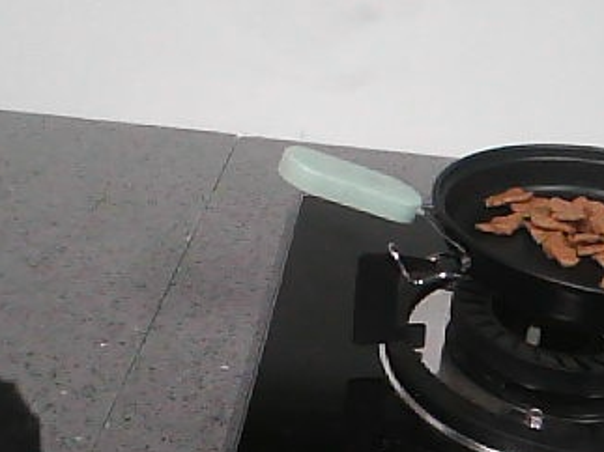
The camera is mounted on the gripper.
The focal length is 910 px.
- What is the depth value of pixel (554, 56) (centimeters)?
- 66.5 cm.
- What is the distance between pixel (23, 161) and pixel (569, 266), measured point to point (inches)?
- roughly 15.5 in
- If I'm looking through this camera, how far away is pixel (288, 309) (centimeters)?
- Its depth is about 49.9 cm.
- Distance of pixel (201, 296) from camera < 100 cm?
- yes
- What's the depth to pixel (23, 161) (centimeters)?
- Looks like 65.3 cm.
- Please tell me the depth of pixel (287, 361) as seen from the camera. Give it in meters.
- 0.457 m.
